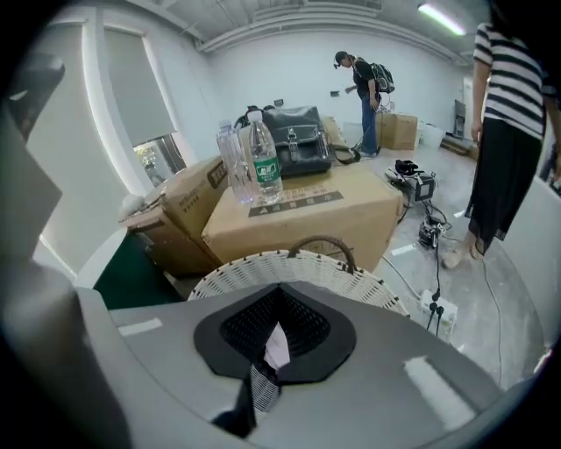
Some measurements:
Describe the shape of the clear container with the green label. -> A tall, narrow cylinder with a tapered neck.
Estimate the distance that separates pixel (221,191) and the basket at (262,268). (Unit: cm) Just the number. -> 67.9
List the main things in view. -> In view are cardboard boxes, plastic bottles, a black bag, a white basket, cables, a power strip and two people.
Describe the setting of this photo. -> It is an indoor room with white walls, a pale floor and exposed pipes along the ceiling.
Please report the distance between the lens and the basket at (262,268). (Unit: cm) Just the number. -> 30.5
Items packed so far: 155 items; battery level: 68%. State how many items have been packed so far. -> So far, 155 items have been packed.
